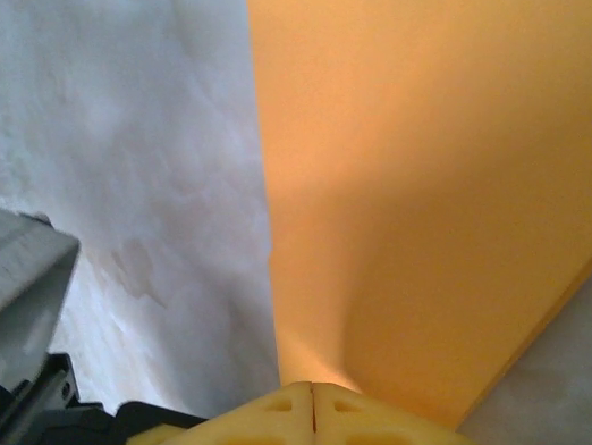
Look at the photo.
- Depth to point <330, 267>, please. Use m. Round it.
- approx. 0.09 meters
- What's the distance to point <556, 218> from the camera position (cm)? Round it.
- approx. 6 centimeters
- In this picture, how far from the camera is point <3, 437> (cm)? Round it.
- approx. 12 centimeters
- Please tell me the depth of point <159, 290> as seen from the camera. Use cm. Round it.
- approx. 17 centimeters
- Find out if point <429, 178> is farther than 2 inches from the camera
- yes
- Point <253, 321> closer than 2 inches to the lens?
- no
